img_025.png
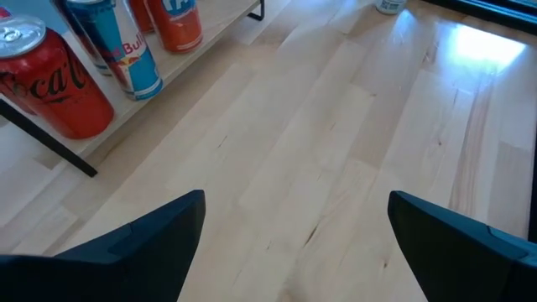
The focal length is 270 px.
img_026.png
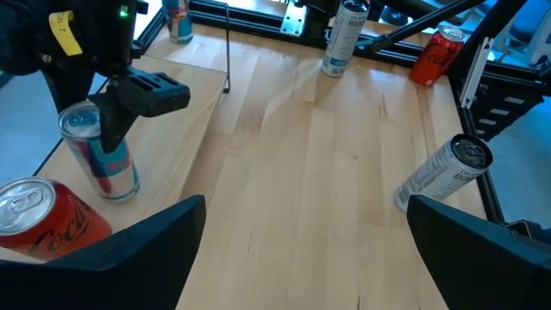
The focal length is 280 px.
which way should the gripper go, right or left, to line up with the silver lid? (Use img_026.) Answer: left
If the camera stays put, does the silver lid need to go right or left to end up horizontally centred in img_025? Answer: right
